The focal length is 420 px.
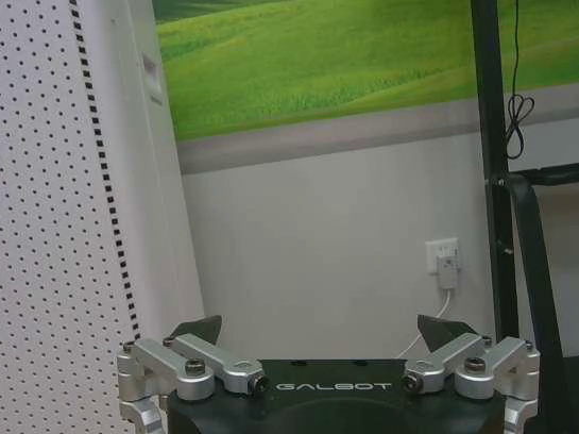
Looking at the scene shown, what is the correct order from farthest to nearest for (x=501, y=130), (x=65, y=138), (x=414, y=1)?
(x=414, y=1)
(x=501, y=130)
(x=65, y=138)

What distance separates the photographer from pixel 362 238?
105.9 centimetres

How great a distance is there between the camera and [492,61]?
0.889 m

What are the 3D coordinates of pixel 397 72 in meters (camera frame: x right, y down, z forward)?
(0.263, -0.349, 1.013)

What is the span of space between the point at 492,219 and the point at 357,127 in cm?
38.2

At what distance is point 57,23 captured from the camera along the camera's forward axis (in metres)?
0.496

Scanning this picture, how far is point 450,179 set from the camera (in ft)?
3.410

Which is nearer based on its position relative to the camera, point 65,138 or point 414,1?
point 65,138

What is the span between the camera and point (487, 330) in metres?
1.083

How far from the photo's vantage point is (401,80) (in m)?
1.015

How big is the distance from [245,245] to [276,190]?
0.159 metres

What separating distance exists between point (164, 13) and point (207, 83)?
19.1 centimetres

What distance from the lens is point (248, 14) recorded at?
1.005 m

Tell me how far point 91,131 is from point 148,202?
0.382ft

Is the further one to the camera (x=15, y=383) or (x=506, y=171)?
(x=506, y=171)

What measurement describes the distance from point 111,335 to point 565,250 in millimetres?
1081

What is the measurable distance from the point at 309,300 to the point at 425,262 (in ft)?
1.030

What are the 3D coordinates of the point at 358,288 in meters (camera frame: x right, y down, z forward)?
(0.179, 0.186, 1.074)

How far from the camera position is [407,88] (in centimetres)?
101.7

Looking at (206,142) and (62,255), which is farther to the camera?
(206,142)

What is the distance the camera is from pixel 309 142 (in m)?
1.034

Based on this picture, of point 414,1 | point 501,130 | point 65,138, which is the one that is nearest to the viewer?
point 65,138

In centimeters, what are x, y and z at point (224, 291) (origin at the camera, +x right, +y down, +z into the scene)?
(-16.7, 19.4, 108.0)
